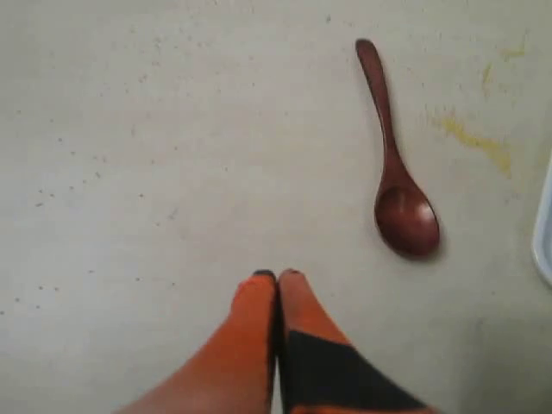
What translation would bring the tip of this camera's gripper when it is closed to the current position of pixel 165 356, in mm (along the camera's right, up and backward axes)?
(-65, -66, -129)

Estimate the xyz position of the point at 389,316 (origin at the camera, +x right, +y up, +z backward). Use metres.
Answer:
(0.071, -0.079, -0.263)

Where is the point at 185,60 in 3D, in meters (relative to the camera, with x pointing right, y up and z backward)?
(-0.068, 0.096, -0.322)

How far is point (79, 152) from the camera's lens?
0.291m

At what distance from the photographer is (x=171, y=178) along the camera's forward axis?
11.33 inches

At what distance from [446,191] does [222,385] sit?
0.264m

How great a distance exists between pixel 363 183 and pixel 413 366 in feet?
0.386

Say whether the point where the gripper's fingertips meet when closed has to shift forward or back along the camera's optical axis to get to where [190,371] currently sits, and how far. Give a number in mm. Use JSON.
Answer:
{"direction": "back", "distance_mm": 50}

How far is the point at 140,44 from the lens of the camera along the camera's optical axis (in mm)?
325

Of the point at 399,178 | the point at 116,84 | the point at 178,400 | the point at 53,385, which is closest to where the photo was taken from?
the point at 178,400

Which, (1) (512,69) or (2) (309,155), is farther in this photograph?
(1) (512,69)

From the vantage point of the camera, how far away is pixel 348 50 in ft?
1.096

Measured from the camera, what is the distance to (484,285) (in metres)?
0.273

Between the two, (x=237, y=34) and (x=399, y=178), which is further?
(x=237, y=34)

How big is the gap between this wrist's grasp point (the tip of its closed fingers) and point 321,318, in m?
0.031

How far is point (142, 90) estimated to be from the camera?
31.1 cm

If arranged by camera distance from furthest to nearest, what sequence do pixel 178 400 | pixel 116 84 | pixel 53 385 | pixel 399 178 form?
pixel 116 84 > pixel 399 178 > pixel 53 385 > pixel 178 400

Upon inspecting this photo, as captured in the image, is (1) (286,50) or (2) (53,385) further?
(1) (286,50)

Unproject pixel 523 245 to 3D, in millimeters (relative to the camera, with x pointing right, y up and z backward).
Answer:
(164, -38, -284)

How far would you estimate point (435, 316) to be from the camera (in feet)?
0.868

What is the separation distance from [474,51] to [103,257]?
0.315m

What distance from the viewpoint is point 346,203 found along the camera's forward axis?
0.288 m

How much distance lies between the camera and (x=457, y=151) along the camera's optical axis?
30.7 centimetres

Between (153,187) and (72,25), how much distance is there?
150mm

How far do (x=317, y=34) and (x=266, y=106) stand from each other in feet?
0.256

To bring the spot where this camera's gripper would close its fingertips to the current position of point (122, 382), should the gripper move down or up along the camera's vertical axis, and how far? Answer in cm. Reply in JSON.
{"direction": "down", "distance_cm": 7.9}

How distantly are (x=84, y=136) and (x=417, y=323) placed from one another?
251 mm
